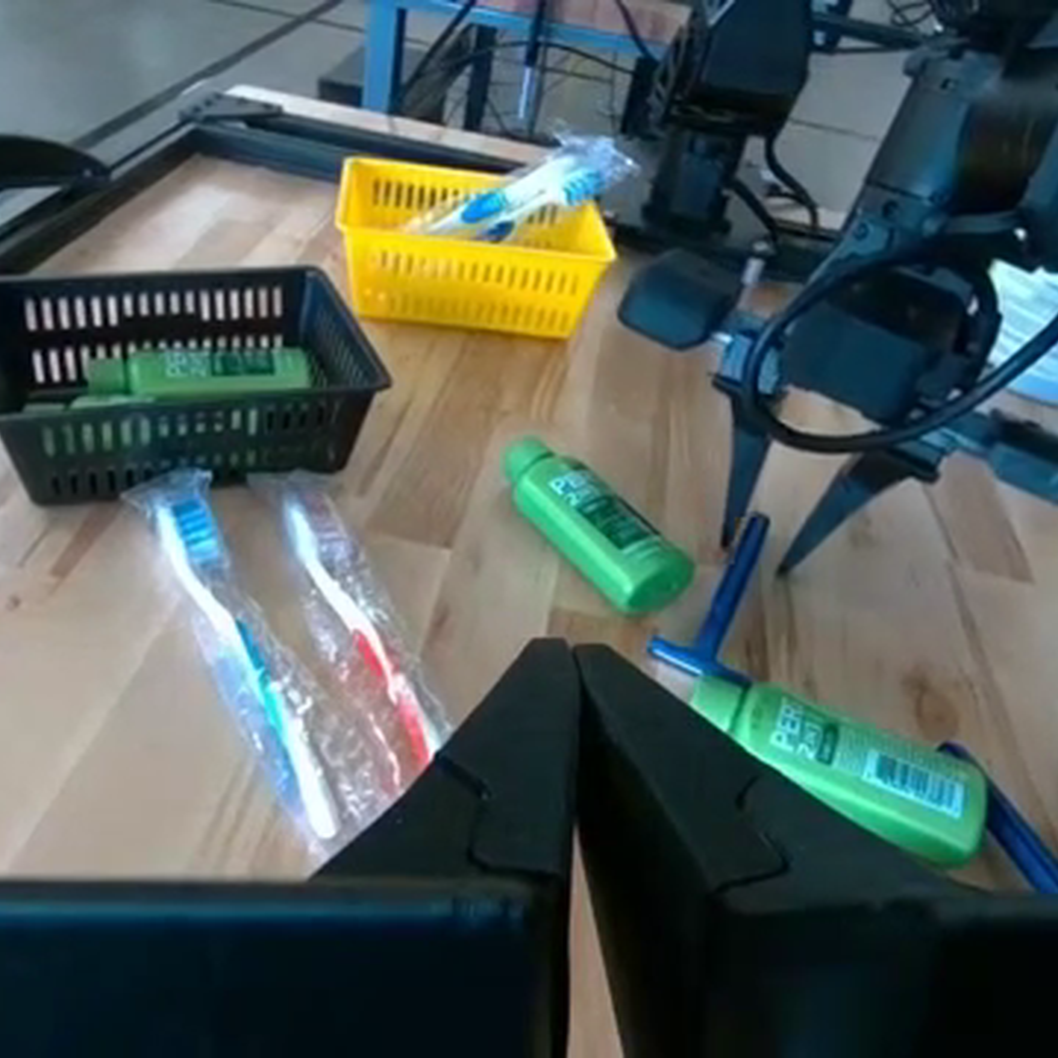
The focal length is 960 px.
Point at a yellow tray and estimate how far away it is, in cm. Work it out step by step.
Position in the image: (518, 283)
Edge pixels: (345, 234), (607, 269)
Size in pixels = √((607 - 345)² + (269 - 234)²) = 264 px
Real size ≈ 14.3 cm
Depth = focal length × real size / size in pixels = 960 × 14.3 / 264 = 52.0 cm
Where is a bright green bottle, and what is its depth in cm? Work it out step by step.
Position in the image: (589, 524)
Edge pixels: (562, 553), (618, 497)
Size in pixels = √((618 - 562)² + (553 - 497)²) = 79 px
Real size ≈ 3.4 cm
Depth = focal length × real size / size in pixels = 960 × 3.4 / 79 = 41.3 cm
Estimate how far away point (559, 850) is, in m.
0.063
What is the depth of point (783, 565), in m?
0.418
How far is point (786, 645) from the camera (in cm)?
38.6
